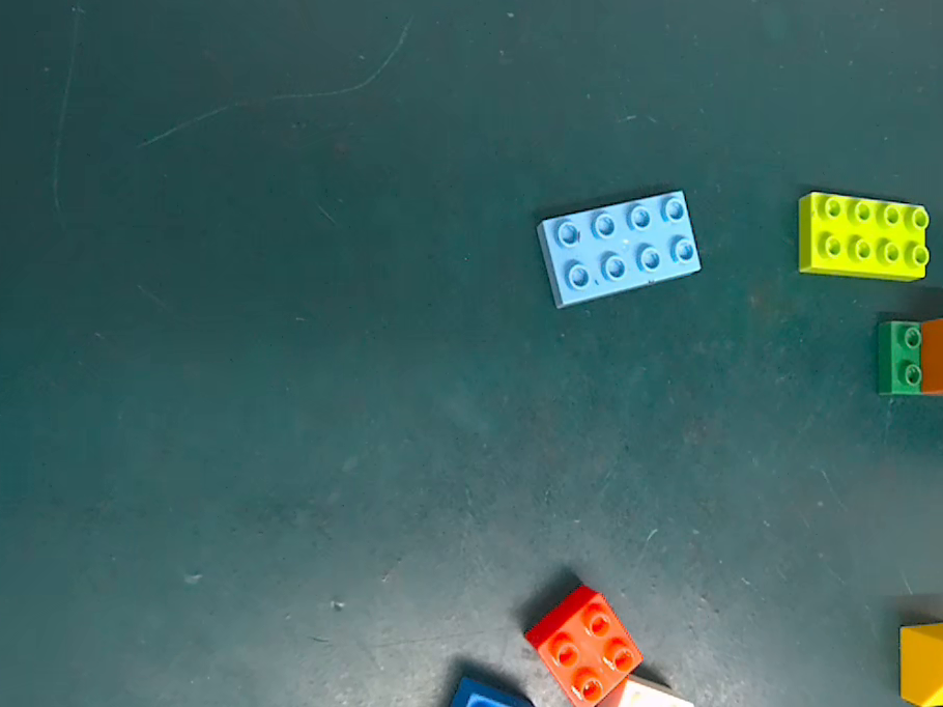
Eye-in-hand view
Q: Please tell me how long the light-blue brick near <616, 249> is.
A: Somewhere around 6.3 cm.
